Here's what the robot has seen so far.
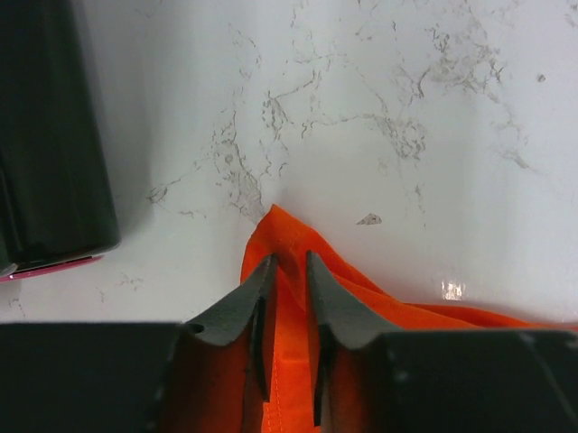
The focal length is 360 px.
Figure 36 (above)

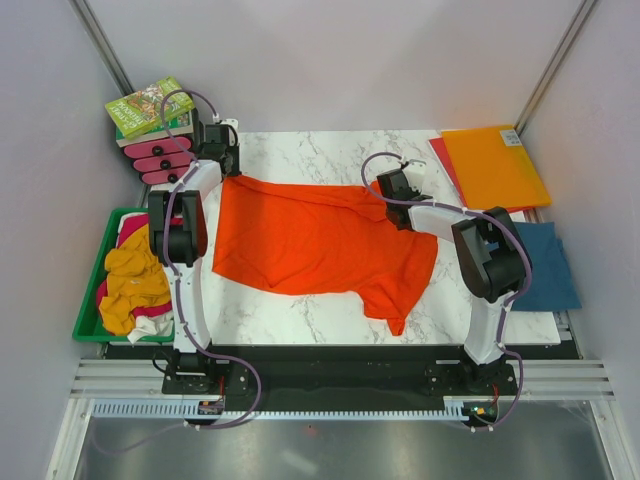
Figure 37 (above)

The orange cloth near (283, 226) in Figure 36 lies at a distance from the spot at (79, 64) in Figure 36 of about 4.7 inches.
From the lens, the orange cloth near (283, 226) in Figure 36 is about 6.9 inches away.
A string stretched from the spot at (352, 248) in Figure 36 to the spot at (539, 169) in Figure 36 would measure 3.8 inches.
